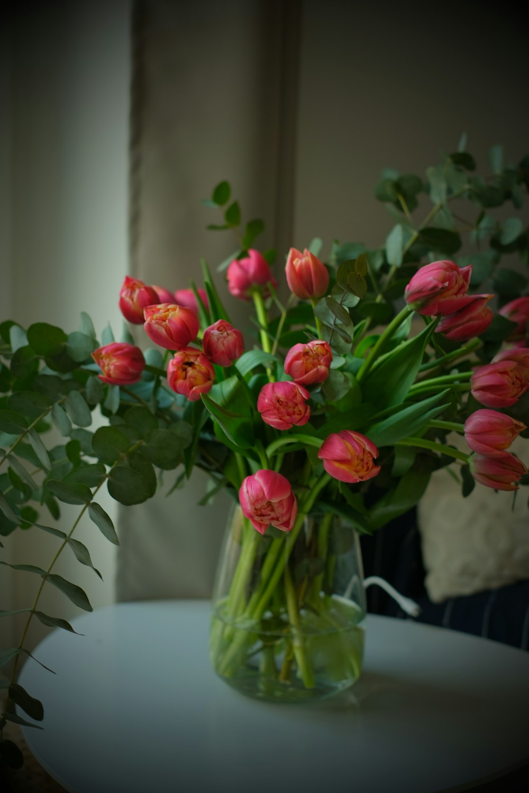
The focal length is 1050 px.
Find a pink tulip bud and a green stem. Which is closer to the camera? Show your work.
Pink tulip bud: at (268, 501), depth ≈ 87.2 cm
Green stem: at (289, 548), depth ≈ 103.8 cm
Comparison: 87.2 < 103.8
Answer: pink tulip bud
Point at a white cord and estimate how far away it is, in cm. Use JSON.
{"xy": [395, 596], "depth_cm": 137.6}
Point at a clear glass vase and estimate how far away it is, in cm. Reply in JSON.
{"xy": [289, 610], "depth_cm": 104.2}
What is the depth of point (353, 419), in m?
0.94
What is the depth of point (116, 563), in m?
1.43
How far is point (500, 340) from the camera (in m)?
1.07
